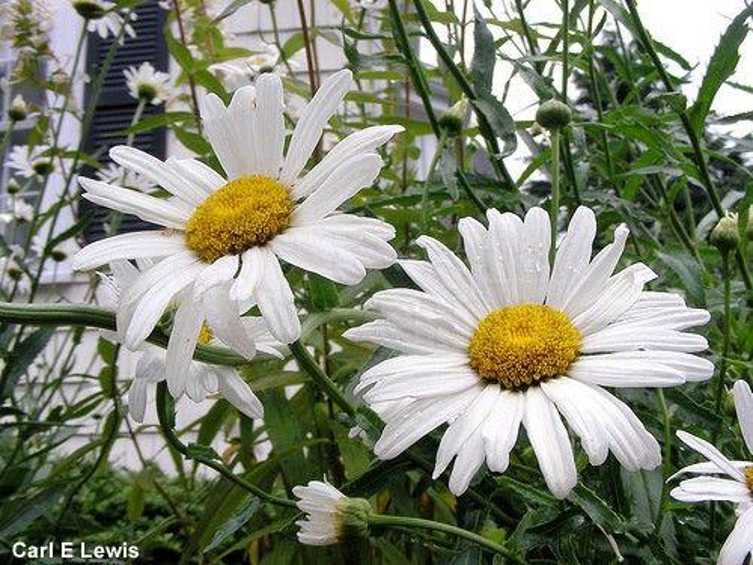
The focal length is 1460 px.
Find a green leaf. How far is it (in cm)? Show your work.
Location: (482, 54)
Edges: (475, 6), (484, 91)
Span in the image = √((484 - 475)² + (91 - 6)²) = 85 px
Real span ≈ 2.6 cm
Distance from the camera = focal length × real span / span in the image = 1460 × 2.6 / 85 = 44.7 cm
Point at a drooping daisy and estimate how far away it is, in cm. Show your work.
Location: (524, 350)
Edges: (362, 377), (702, 338)
Span in the image = √((702 - 362)² + (377 - 338)²) = 342 px
Real span ≈ 7.7 cm
Distance from the camera = focal length × real span / span in the image = 1460 × 7.7 / 342 = 32.9 cm
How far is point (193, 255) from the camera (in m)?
0.332
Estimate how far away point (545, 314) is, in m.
0.341
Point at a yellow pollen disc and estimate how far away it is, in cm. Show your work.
Location: (523, 345)
Edges: (469, 354), (579, 335)
Span in the image = √((579 - 469)² + (354 - 335)²) = 112 px
Real span ≈ 2.5 cm
Distance from the camera = focal length × real span / span in the image = 1460 × 2.5 / 112 = 32.6 cm
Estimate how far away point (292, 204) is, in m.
0.337
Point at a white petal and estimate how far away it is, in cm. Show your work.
Location: (622, 372)
Edges: (570, 366), (684, 378)
Span in the image = √((684 - 570)² + (378 - 366)²) = 115 px
Real span ≈ 2.5 cm
Distance from the camera = focal length × real span / span in the image = 1460 × 2.5 / 115 = 31.7 cm
